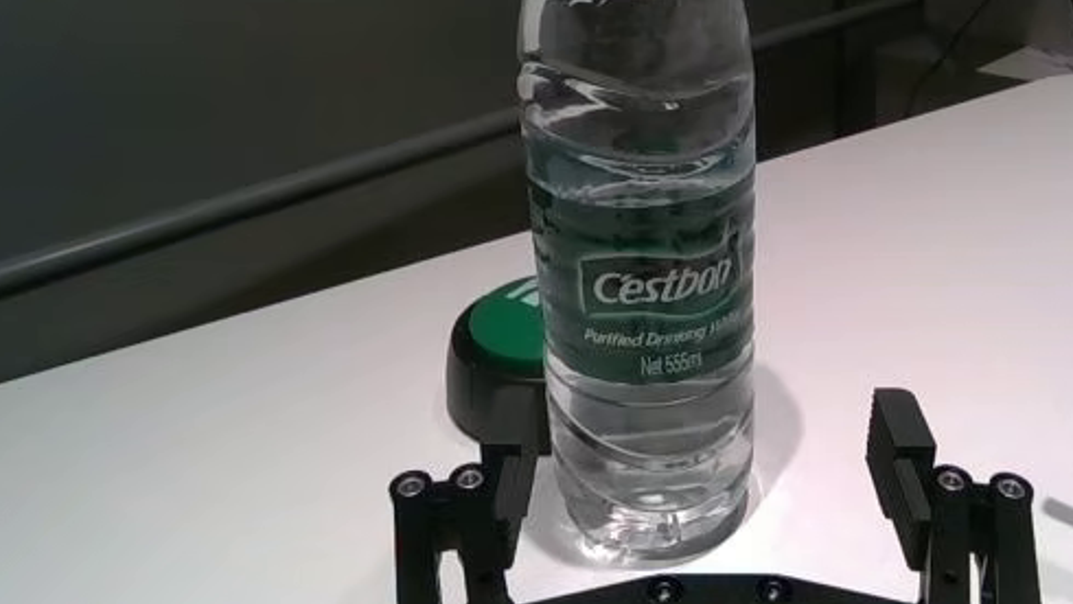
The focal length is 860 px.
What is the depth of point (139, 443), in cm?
31.5
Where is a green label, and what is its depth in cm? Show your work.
Location: (644, 285)
Opposite edges: (540, 285), (750, 278)
Span in pixels = √((750 − 540)² + (285 − 278)²) = 210 px
Physical span ≈ 5.6 cm
Depth = focal length × physical span ÷ span in pixels = 860 × 5.6 ÷ 210 = 22.9 cm
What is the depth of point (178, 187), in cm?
76.8
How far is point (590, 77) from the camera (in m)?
0.199
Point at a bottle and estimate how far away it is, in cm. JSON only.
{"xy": [633, 27], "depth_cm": 19.6}
